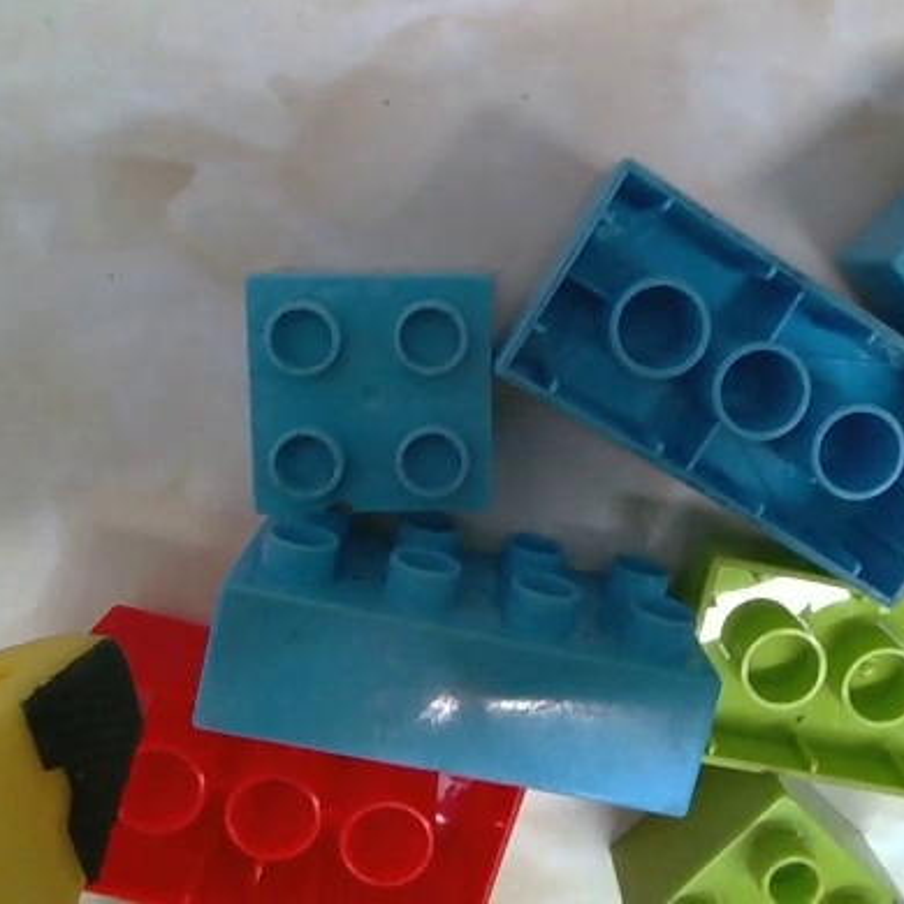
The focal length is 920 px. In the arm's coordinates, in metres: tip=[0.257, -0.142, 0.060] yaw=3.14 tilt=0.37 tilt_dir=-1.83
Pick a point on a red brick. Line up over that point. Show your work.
Red brick: pixel (295, 812)
Spot straight below the gripper: (513, 607)
Error right in the picture ≈ -0.029 m
Error up in the picture ≈ -0.033 m
Picture right, in the arm's axes = (cos(yaw), sin(yaw)) = (cos(3.14), sin(3.14)) = (-1.000, 0.002)
Picture up, in the arm's axes = (-sin(yaw), cos(yaw)) = (-0.002, -1.000)
Move = error right × picture right + error up × picture up = -0.029 × (-1.000, 0.002) + (-0.033) × (-0.002, -1.000) = (0.029, 0.033) m
Target = tip + move = (0.257, -0.142) + (0.029, 0.033) = (0.286, -0.109) m
Length of the move = √(0.029² + 0.033²) = 0.044 m
Lined up before the move (within 0.02 m)? 0.044 ≥ 0.02, so no
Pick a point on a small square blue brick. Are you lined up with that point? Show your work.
Small square blue brick: pixel (372, 399)
Spot straight below the gripper: (513, 607)
Error right in the picture ≈ -0.017 m
Error up in the picture ≈ 0.026 m
Picture right, in the arm's axes = (cos(yaw), sin(yaw)) = (cos(3.14), sin(3.14)) = (-1.000, 0.002)
Picture up, in the arm's axes = (-sin(yaw), cos(yaw)) = (-0.002, -1.000)
Move = error right × picture right + error up × picture up = -0.017 × (-1.000, 0.002) + 0.026 × (-0.002, -1.000) = (0.017, -0.026) m
Target = tip + move = (0.257, -0.142) + (0.017, -0.026) = (0.274, -0.168) m
Length of the move = √(0.017² + (-0.026)²) = 0.031 m
Lined up (within 0.02 m)? 0.031 ≥ 0.02, so no
